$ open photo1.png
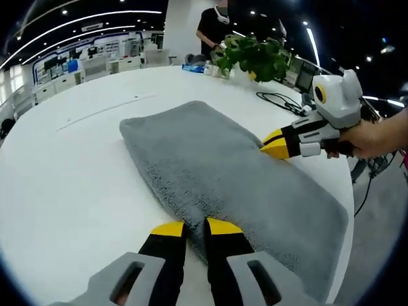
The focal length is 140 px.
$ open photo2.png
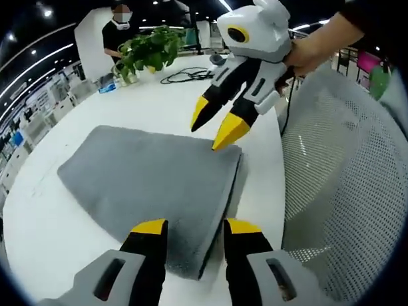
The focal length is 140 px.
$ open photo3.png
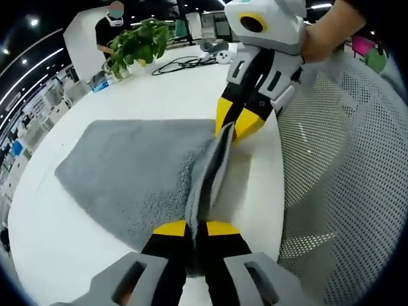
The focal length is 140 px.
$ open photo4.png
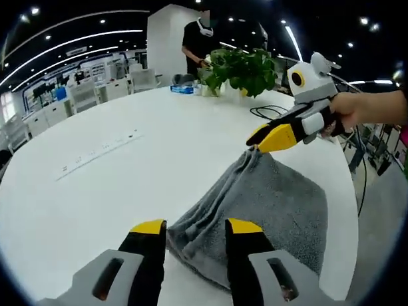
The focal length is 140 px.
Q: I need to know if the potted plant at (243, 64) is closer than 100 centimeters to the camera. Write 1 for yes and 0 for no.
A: 1
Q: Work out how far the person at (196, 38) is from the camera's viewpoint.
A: The person at (196, 38) is at a depth of 115.4 centimeters.
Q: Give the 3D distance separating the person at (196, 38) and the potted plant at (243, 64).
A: In the real scene, the person at (196, 38) and the potted plant at (243, 64) are separated by 111.2 centimeters, point to point.
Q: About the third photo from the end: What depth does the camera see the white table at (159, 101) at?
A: From where the picture was taken, the white table at (159, 101) is about 40.1 centimeters away.
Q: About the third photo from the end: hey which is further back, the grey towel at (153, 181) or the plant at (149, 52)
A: Between the grey towel at (153, 181) and the plant at (149, 52), the greater distance from the camera belongs to the plant.
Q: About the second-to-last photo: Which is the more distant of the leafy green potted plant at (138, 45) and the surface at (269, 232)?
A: For the leafy green potted plant at (138, 45) versus the surface at (269, 232), the deeper object is the leafy green potted plant at (138, 45).
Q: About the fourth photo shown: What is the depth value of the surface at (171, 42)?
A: The depth at the surface at (171, 42) is 229.5 centimeters.
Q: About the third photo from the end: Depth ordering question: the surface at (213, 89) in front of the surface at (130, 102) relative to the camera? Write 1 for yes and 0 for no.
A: 1
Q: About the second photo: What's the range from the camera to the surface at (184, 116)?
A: The estimated depth of the surface at (184, 116) from the camera is 31.9 centimeters.
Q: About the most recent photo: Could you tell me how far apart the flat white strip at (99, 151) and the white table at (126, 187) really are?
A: The segment joining the flat white strip at (99, 151) and the white table at (126, 187) has a length of 16.1 centimeters.
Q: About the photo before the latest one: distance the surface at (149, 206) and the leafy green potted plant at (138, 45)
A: Measured in 3D, the distance from the surface at (149, 206) to the leafy green potted plant at (138, 45) is 67.8 centimeters.
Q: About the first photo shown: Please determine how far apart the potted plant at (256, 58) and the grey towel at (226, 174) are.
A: distance from the potted plant at (256, 58) to the grey towel at (226, 174) is roughly 58.7 centimeters
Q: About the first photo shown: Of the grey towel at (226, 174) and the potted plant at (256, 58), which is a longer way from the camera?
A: Comparing the potted plant at (256, 58) and the grey towel at (226, 174), the more distant object is the potted plant.
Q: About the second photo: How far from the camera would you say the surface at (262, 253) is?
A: The z-distance from the camera to the surface at (262, 253) is 5.7 centimeters.
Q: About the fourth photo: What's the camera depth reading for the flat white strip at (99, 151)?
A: The distance from the camera to the flat white strip at (99, 151) comes out to 27.9 centimeters.
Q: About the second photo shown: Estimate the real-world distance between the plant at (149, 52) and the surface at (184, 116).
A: distance from the plant at (149, 52) to the surface at (184, 116) is roughly 46.3 centimeters
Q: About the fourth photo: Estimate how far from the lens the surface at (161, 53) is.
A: The distance from the camera to the surface at (161, 53) is 255.4 centimeters.
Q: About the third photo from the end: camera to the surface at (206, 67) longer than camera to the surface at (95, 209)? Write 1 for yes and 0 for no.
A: 1
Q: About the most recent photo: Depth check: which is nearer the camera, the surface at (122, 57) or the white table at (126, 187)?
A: Between the surface at (122, 57) and the white table at (126, 187), the one that comes first in depth is the white table at (126, 187).
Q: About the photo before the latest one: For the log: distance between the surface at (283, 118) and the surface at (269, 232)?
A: distance from the surface at (283, 118) to the surface at (269, 232) is roughly 18.7 centimeters
